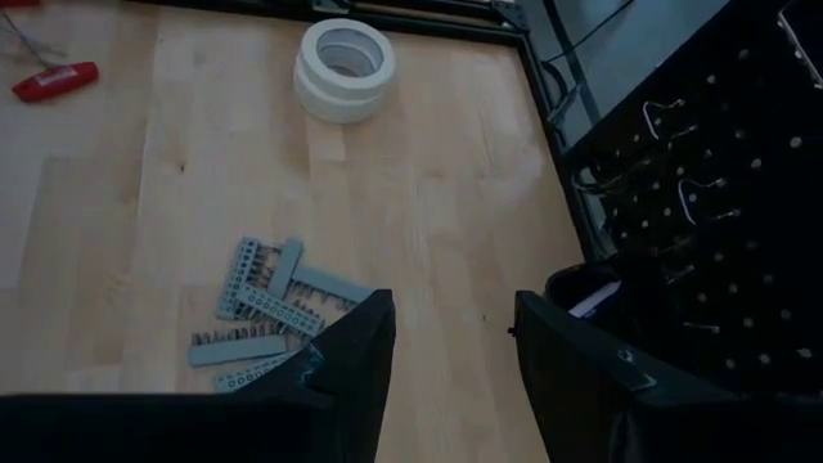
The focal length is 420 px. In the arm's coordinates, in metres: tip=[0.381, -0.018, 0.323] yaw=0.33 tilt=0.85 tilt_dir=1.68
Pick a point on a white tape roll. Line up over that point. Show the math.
White tape roll: at (341, 103)
Going straight down, the gripper lands at: (342, 402)
Offset right in the image ≈ -0.031 m
Offset up in the image ≈ 0.323 m
Image right, in the arm's axes = (cos(yaw), sin(yaw)) = (cos(0.33), sin(0.33)) = (0.946, 0.324)
Image up, in the arm's axes = (-sin(yaw), cos(yaw)) = (-0.324, 0.946)
Move = offset right × image right + offset up × image up = -0.031 × (0.946, 0.324) + 0.323 × (-0.324, 0.946) = (-0.134, 0.296) m
New position = tip + move = (0.381, -0.018) + (-0.134, 0.296) = (0.247, 0.278) m
Length of the move = √((-0.134)² + 0.296²) = 0.325 m
Lined up already (within 0.02 m)? 0.325 ≥ 0.02, so no
